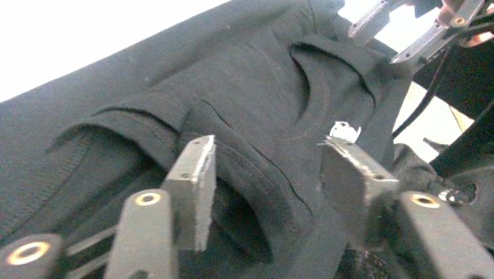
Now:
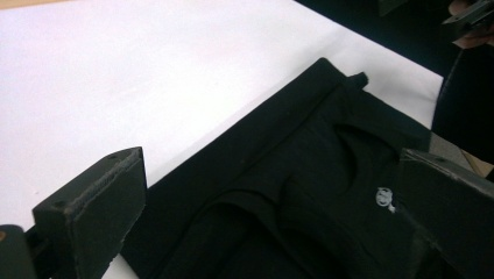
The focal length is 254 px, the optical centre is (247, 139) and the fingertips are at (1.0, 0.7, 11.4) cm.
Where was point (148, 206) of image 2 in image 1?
out of view
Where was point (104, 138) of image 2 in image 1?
out of view
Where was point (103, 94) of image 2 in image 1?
out of view
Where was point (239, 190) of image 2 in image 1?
[122, 109]
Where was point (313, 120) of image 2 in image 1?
[260, 35]
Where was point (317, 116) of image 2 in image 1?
[266, 32]
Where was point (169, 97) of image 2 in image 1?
out of view
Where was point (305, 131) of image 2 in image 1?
[245, 48]
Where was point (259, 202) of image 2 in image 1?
[148, 126]
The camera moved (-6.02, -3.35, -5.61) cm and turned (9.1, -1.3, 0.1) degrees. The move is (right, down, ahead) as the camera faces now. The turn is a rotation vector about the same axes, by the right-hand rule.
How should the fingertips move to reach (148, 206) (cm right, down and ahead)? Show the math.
Same point in image 1: out of view, so can't triangulate
Depth by eye ≈ 18.8 cm
Right of the camera = (x - centre x) · depth / focal length = (148 - 247) · 18.8 / 254 = -7.3 cm
Down from the camera = (y - centre y) · depth / focal length = (206 - 139) · 18.8 / 254 = 5.0 cm
Offset = (right, down, depth) - fingertips = (-7.3, 5.0, 18.8) - (1.0, 0.7, 11.4) = (-8.3, 4.3, 7.4) cm
Between the fingers? no
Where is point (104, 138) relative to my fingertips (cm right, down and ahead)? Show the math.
Same point in image 1: out of view, so can't triangulate
Depth by eye ≈ 22.0 cm
Right of the camera = (x - centre x) · depth / focal length = (104 - 247) · 22.0 / 254 = -12.4 cm
Down from the camera = (y - centre y) · depth / focal length = (138 - 139) · 22.0 / 254 = -0.1 cm
Offset = (right, down, depth) - fingertips = (-12.4, -0.1, 22.0) - (1.0, 0.7, 11.4) = (-13.4, -0.8, 10.6) cm
Between the fingers? no
